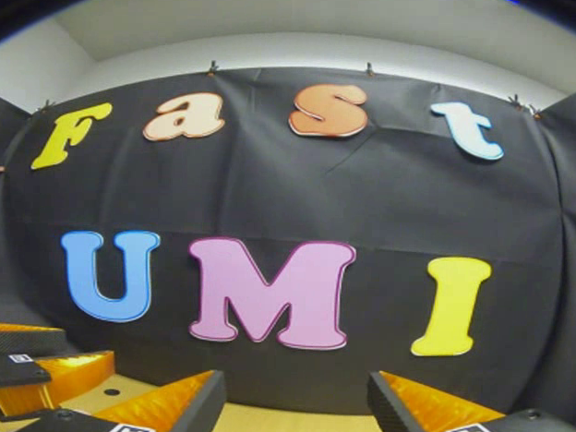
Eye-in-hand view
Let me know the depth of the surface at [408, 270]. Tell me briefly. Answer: 59cm from the camera.
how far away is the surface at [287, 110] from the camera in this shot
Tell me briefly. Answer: Somewhere near 74cm.
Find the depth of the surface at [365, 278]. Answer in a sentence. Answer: The surface at [365, 278] sits about 60cm away.
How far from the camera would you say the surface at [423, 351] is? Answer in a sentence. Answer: That's 54cm.
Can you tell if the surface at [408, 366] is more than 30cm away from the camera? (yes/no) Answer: yes
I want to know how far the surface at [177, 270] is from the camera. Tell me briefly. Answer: Depth: 66cm.
